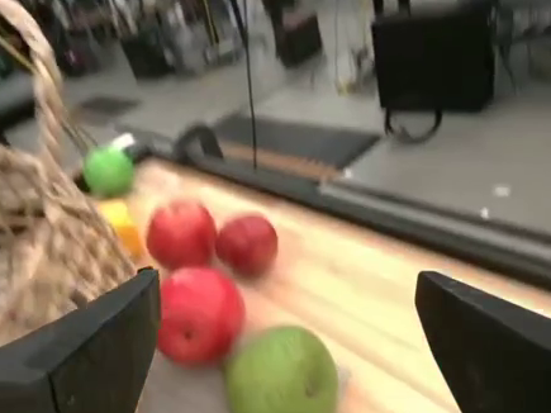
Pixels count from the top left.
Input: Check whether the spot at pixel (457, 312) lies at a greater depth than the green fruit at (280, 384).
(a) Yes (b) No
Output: b
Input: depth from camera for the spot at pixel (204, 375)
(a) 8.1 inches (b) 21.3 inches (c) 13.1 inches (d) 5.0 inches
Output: c
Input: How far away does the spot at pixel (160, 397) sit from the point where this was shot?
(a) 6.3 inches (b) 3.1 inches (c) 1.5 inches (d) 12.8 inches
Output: d
